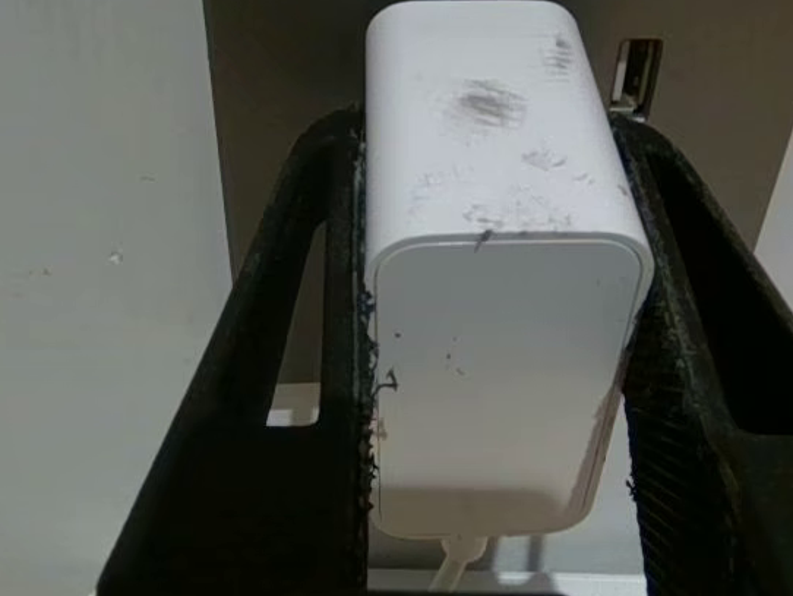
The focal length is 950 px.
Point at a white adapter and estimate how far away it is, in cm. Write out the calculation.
Location: (499, 287)
Opposite edges: (370, 291), (647, 291)
Apparent size = 647 - 370 = 277 px
Real size ≈ 2.9 cm
Distance from the camera = focal length · real size / apparent size = 950 · 2.9 / 277 = 9.9 cm
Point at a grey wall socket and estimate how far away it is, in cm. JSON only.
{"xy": [754, 24], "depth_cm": 12.9}
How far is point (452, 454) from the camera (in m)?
0.116
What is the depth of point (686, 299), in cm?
9.7
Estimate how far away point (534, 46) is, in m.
0.116
